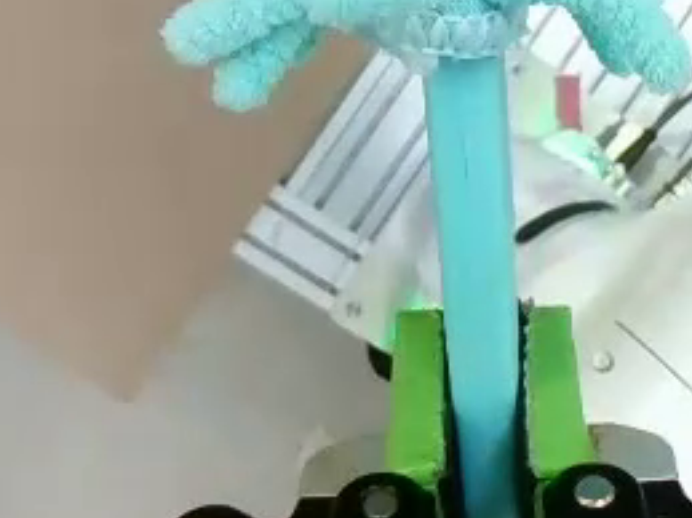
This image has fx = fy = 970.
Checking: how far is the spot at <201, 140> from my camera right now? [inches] I'd say 20.8 in.
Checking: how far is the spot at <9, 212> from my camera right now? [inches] I'd say 20.8 in.
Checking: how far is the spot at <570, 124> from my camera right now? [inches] I'd say 26.7 in.
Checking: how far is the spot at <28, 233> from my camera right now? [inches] I'd say 21.0 in.
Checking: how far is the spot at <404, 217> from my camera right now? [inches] I'd say 27.3 in.
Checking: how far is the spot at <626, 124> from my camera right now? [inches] I'd say 27.0 in.
